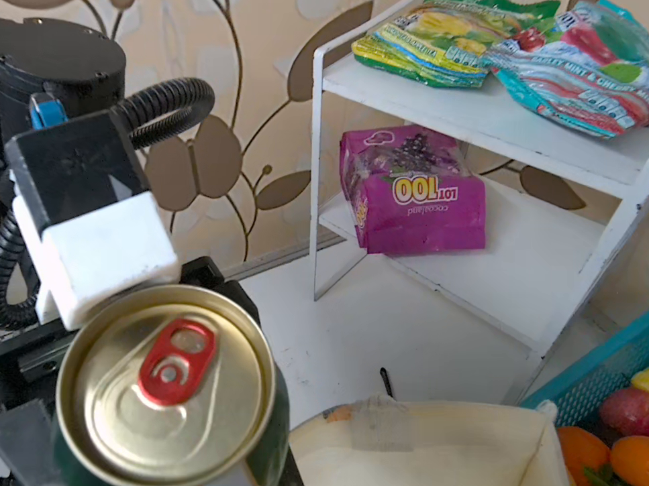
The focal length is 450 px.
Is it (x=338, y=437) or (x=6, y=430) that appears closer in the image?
(x=6, y=430)

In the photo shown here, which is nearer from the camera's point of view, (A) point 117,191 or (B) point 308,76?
(A) point 117,191

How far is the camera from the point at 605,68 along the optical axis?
1.302 feet

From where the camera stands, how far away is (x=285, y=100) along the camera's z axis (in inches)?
26.46

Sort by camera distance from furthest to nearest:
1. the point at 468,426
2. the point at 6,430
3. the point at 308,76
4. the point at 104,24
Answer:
the point at 308,76 > the point at 104,24 > the point at 468,426 > the point at 6,430

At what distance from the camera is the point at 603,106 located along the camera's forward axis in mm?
379

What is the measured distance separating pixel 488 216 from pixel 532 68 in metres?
0.229

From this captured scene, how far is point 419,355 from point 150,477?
1.968 feet

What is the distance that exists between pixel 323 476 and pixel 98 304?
26.9 cm

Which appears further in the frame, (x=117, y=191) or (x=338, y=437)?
(x=338, y=437)

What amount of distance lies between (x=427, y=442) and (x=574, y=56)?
29.3 centimetres

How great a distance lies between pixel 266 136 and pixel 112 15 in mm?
269

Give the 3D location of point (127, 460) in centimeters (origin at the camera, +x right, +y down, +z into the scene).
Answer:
(-4.2, 4.4, 8.8)

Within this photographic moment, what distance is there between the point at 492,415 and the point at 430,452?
4.6cm

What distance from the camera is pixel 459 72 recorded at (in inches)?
17.75

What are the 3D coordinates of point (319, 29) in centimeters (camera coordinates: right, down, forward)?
(-1.5, -26.5, 63.6)

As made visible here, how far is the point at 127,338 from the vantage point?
101 mm

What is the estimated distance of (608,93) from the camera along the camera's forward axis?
1.265 ft

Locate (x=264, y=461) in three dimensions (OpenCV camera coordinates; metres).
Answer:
(-0.015, 0.049, 0.104)

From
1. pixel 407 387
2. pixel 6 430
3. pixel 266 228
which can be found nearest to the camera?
pixel 6 430

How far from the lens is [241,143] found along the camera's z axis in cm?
67.4

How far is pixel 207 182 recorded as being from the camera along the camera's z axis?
681 mm

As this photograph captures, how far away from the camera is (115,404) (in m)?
0.093
